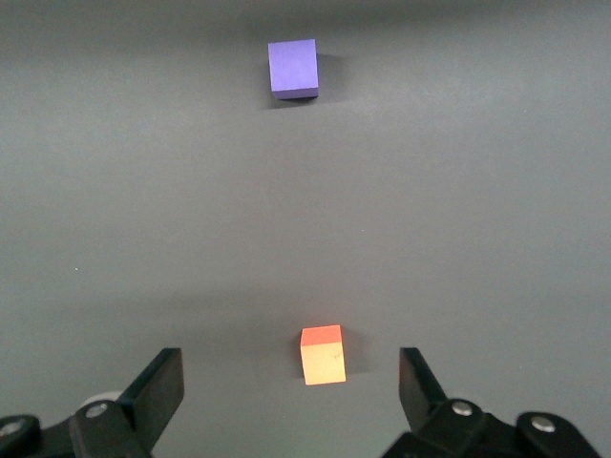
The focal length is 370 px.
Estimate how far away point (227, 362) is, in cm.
61.3
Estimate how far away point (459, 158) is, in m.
0.54
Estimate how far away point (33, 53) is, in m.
0.54
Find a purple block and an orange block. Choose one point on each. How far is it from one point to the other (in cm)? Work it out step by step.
Purple block: at (293, 69), depth ≈ 47.9 cm
Orange block: at (321, 343), depth ≈ 54.7 cm
Difference across the image ≈ 37.9 cm
Depth difference = 54.7 - 47.9 = 6.8 cm
Distance = sqrt(difference across the image^2 + depth difference^2) = sqrt(37.9^2 + 6.8^2) = 38.5 cm
